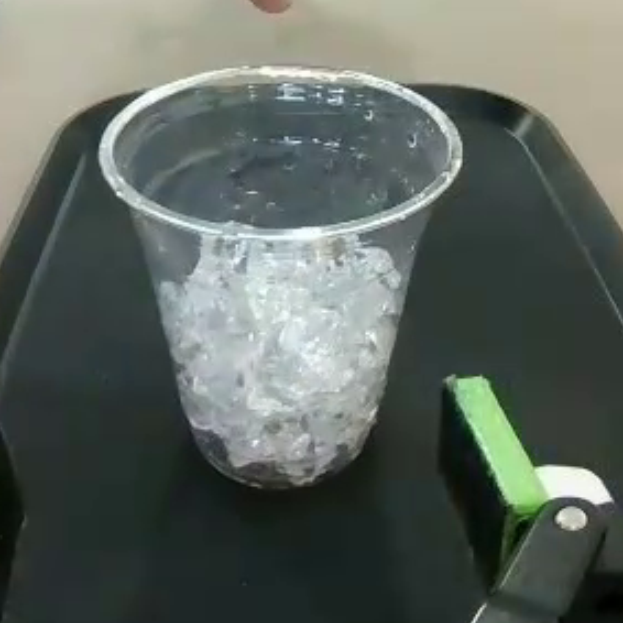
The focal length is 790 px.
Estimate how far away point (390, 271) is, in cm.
19.8
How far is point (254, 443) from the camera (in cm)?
22.5
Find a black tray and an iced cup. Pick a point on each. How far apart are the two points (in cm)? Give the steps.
Black tray: pixel (157, 571), depth ~ 21.5 cm
Iced cup: pixel (280, 190), depth ~ 24.0 cm
Difference across the image ~ 11.8 cm
Depth difference = 24.0 - 21.5 = 2.5 cm
Total distance = sqrt(difference across the image**2 + depth difference**2) = sqrt(11.8**2 + 2.5**2) = 12.1 cm
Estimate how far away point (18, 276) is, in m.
0.324
